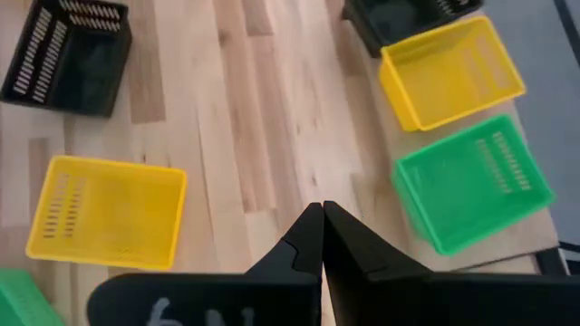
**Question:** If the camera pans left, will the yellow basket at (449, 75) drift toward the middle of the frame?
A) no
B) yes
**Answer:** A

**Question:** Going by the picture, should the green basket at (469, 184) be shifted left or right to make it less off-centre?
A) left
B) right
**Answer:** A

